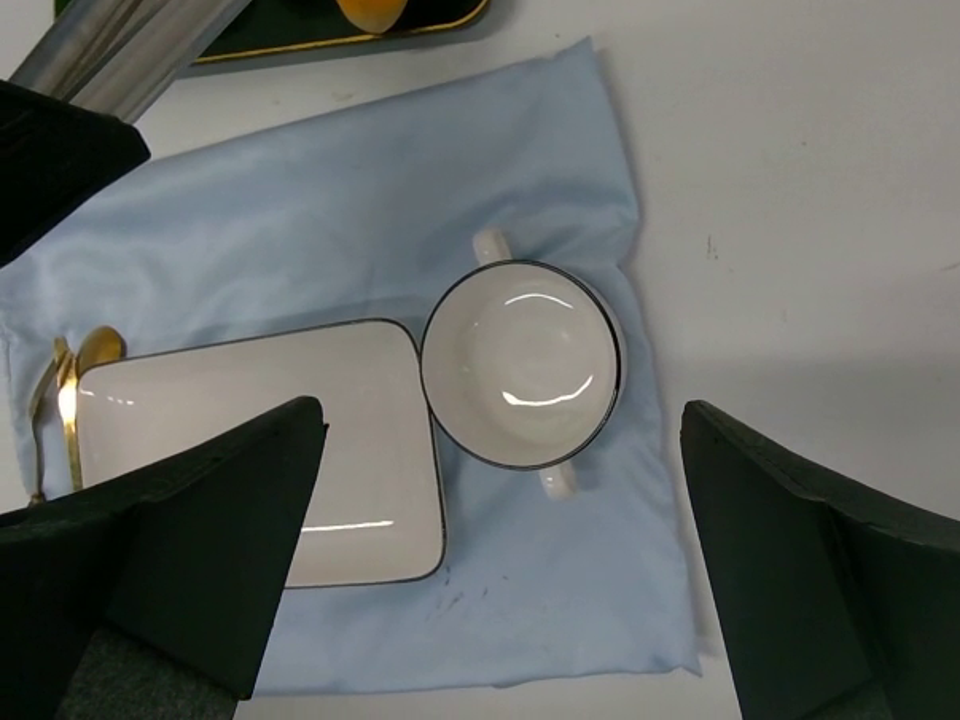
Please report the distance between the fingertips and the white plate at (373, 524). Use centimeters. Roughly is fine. It's 25 cm.
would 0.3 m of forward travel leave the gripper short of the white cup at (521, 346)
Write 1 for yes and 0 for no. 0
